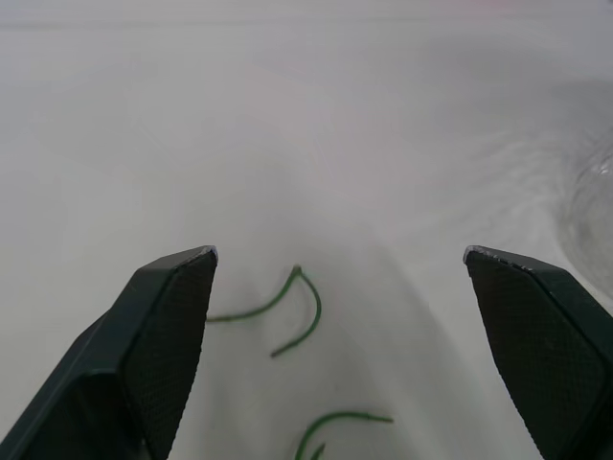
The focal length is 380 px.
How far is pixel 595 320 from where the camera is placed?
6.2 centimetres

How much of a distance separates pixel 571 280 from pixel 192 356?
0.078 meters

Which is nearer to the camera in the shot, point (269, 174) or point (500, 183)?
point (269, 174)

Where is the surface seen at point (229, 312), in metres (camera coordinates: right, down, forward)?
(-0.031, 0.033, 0.151)

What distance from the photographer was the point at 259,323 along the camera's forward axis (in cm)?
15.2

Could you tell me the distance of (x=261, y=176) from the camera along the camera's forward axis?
199 mm

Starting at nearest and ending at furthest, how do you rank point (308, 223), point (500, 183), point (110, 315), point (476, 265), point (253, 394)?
point (110, 315)
point (476, 265)
point (253, 394)
point (308, 223)
point (500, 183)

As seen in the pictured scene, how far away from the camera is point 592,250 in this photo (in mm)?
234

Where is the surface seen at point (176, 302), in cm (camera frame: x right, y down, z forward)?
(-2.5, 1.4, 7.3)

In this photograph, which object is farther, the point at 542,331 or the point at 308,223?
the point at 308,223

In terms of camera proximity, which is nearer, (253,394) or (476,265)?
(476,265)

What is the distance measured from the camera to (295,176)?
205 mm

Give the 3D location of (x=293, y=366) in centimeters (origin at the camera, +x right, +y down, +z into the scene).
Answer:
(-0.5, 5.3, 14.5)

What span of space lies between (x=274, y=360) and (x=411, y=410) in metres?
0.056

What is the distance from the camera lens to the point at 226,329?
146mm

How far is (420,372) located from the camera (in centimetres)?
15.4

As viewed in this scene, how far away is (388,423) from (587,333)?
3.91 inches

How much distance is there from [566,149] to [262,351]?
29.5 centimetres

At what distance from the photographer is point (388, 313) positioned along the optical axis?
169mm

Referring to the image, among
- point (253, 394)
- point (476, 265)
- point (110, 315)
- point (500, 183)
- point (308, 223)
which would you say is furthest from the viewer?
point (500, 183)

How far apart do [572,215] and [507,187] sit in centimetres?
4.9

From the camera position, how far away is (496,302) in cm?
8.6

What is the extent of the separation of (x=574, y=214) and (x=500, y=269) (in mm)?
217
